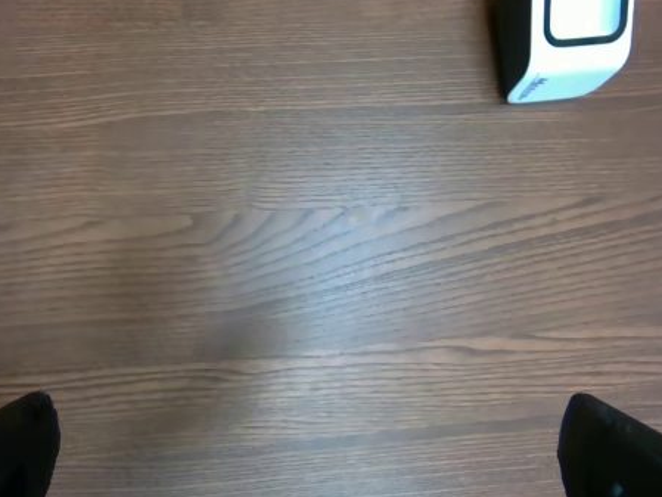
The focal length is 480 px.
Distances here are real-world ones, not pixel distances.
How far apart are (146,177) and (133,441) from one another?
8.52 inches

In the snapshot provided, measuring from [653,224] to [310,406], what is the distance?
359 millimetres

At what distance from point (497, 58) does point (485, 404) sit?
315 millimetres

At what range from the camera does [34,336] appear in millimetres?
370

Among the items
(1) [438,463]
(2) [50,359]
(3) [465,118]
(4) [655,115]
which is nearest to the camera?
(2) [50,359]

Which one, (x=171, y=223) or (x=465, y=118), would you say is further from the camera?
(x=465, y=118)

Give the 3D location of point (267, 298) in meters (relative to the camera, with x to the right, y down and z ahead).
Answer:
(-0.054, 0.042, 0.401)

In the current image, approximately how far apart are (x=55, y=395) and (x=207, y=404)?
121 millimetres

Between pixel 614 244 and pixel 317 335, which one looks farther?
pixel 614 244

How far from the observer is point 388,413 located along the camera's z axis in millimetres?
408

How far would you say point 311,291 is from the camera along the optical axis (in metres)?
0.407

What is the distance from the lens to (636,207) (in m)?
0.461

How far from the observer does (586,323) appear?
1.454 feet

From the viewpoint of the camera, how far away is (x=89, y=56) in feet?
1.301

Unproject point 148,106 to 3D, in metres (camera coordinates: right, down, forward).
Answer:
(-0.157, -0.121, 0.400)

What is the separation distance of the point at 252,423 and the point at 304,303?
0.108 metres

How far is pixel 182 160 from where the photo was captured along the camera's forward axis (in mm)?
401

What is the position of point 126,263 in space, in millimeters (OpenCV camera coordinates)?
(-170, 12, 386)

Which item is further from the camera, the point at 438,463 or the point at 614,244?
the point at 614,244

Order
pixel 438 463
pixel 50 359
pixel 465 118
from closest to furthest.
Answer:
pixel 50 359
pixel 438 463
pixel 465 118

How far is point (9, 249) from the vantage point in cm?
37.2

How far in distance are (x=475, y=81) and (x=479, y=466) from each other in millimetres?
342

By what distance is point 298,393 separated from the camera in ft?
1.306
